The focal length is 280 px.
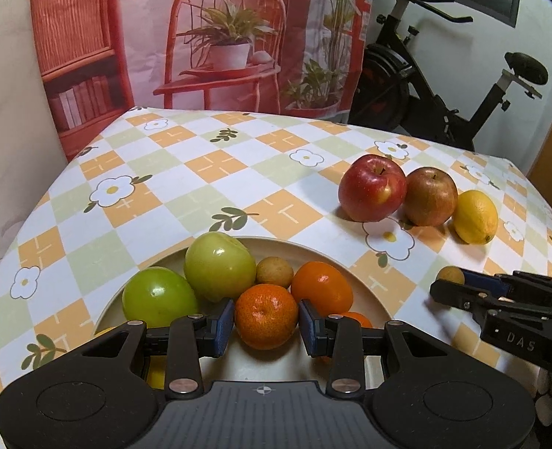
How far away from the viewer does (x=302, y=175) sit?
31.2 centimetres

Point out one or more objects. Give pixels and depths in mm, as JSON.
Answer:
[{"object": "cream bowl", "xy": [368, 297], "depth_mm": 174}, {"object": "printed backdrop", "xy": [215, 49], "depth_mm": 666}, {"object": "exercise bike", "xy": [427, 112], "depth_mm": 1064}, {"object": "checked floral tablecloth", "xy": [204, 163], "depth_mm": 315}, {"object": "small brown fruit", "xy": [274, 271], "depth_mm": 176}, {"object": "mandarin", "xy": [266, 315], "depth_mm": 139}]

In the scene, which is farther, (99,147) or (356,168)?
(99,147)

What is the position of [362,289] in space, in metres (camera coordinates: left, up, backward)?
(-0.059, -0.044, -0.178)

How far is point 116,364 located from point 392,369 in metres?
0.083

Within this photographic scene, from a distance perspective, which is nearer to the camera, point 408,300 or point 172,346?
point 172,346

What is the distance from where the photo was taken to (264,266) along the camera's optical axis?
0.179 meters

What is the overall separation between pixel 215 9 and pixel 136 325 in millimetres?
806

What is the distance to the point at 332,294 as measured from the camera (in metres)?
0.164

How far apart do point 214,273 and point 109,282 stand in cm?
10.4

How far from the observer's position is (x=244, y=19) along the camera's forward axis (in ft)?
2.139

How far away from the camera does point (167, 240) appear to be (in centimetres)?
22.6

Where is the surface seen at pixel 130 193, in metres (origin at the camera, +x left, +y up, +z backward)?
(0.156, 0.035, -0.266)

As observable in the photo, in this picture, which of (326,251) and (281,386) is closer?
(281,386)

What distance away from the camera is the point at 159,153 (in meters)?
0.327

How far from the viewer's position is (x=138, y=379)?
0.181 feet

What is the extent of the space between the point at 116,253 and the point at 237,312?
13.5 cm

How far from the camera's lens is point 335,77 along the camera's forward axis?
3.485 ft
